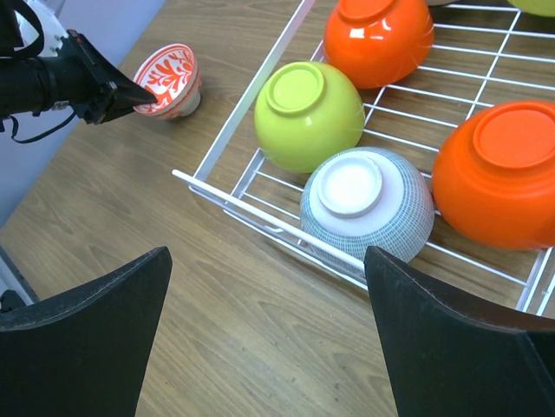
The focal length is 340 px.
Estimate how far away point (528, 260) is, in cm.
27.1
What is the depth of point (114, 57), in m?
0.678
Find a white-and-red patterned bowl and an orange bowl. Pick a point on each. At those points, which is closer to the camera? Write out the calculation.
White-and-red patterned bowl: pixel (168, 74), depth ≈ 50.7 cm
Orange bowl: pixel (494, 168), depth ≈ 20.8 cm
Comparison: 20.8 < 50.7
Closer to the camera: orange bowl
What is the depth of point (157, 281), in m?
0.135
